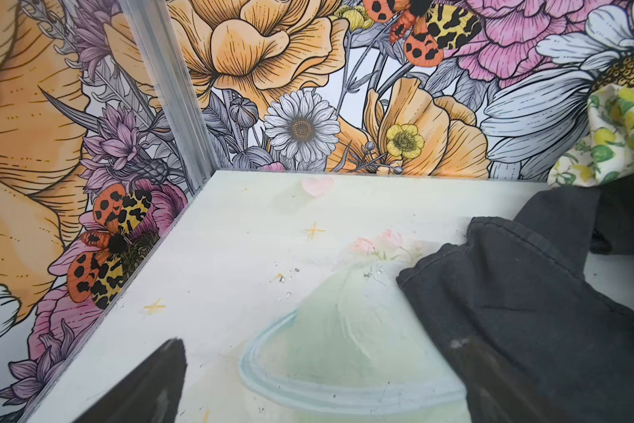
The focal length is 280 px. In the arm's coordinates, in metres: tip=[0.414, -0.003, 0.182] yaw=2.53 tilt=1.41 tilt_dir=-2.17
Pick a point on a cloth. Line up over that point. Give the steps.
Cloth: at (501, 291)
Going straight down, the gripper lands: below the image
Offset right in the image ≈ 0.158 m
Offset up in the image ≈ 0.114 m
Image right, in the arm's axes = (cos(yaw), sin(yaw)) = (cos(2.53), sin(2.53)) = (-0.819, 0.574)
Image up, in the arm's axes = (-sin(yaw), cos(yaw)) = (-0.574, -0.819)
Move = offset right * image right + offset up * image up = 0.158 * (-0.819, 0.574) + 0.114 * (-0.574, -0.819) = (-0.195, -0.003) m
Target = tip + move = (0.414, -0.003) + (-0.195, -0.003) = (0.219, -0.006) m
Length of the move = sqrt((-0.195)^2 + (-0.003)^2) = 0.195 m
Lined up before moving (within 0.02 m)? 0.195 >= 0.02, so no
